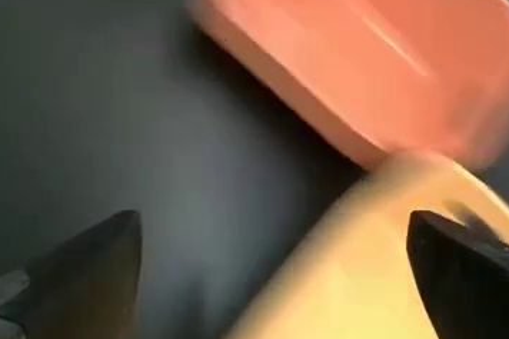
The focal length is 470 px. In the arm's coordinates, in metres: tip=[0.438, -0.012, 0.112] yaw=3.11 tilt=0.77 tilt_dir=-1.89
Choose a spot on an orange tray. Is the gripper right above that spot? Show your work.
Orange tray: at (343, 2)
Where the gripper would land: (185, 279)
Gap right in the image: about 0.088 m
Gap up in the image: about 0.163 m
Image right, in the arm's axes = (cos(yaw), sin(yaw)) = (cos(3.11), sin(3.11)) = (-1.000, 0.032)
Image up, in the arm's axes = (-sin(yaw), cos(yaw)) = (-0.032, -1.000)
Move = gap right * image right + gap up * image up = 0.088 * (-1.000, 0.032) + 0.163 * (-0.032, -1.000) = (-0.093, -0.160) m
New position = tip + move = (0.438, -0.012) + (-0.093, -0.160) = (0.345, -0.172) m
Length of the move = sqrt((-0.093)^2 + (-0.160)^2) = 0.185 m
Lined up (within 0.02 m)? 0.185 >= 0.02, so no
